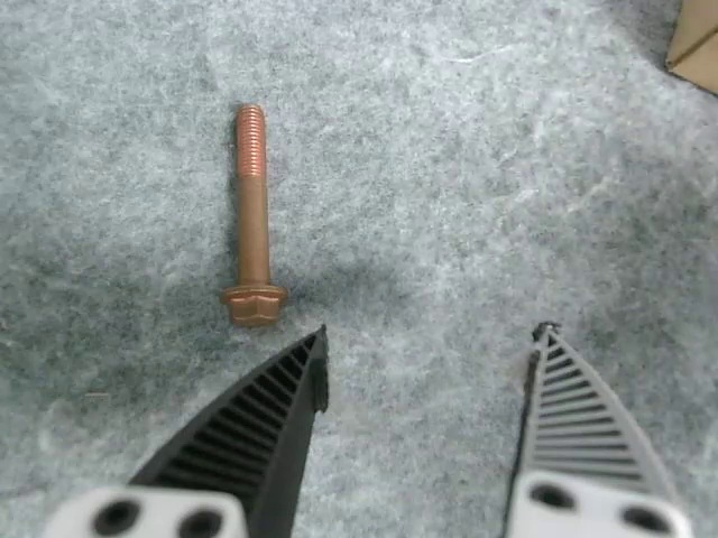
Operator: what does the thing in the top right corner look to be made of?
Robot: It looks like brown cardboard.
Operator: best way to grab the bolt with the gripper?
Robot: Close the fingers across the shank.
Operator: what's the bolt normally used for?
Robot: It's used to clamp parts together by threading into a nut or a tapped hole.
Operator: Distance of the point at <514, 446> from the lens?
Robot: Maybe 164 mm.
